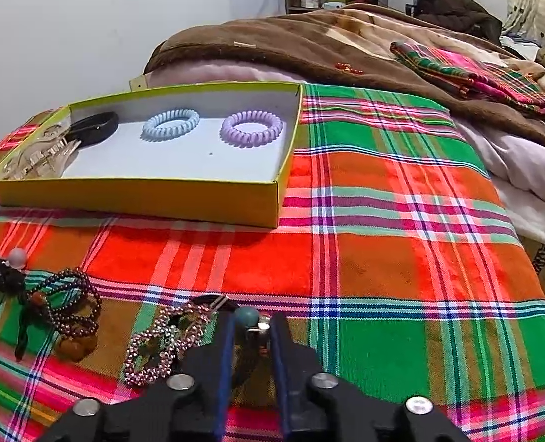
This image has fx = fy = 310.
Input: For this photo, is the spot at pixel (143,86) or the spot at pixel (81,280) closer to the camera? Return JSON.
Output: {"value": "spot at pixel (81,280)"}
Input: For this photo, is the spot at pixel (98,339) or the spot at pixel (403,134) closer to the camera? Return JSON.
Output: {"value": "spot at pixel (98,339)"}
Input: For this photo, is the spot at pixel (196,43) or the spot at pixel (408,364) closer to the camera? Return JSON.
Output: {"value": "spot at pixel (408,364)"}
Input: Depth estimate for the spot at pixel (420,124), please. Give it in cm. Roughly is fine. Return JSON.
Output: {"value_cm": 28}
Input: Roughly how far is the spot at pixel (98,339) from the spot at pixel (81,280) in the actual scene? Give it in cm. Roughly is fine. Return JSON.
Output: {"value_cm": 4}
Input: What is the direct line distance between the spot at pixel (403,134) and the spot at pixel (143,86)? Give it in cm. Roughly is fine. Return JSON.
Output: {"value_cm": 121}
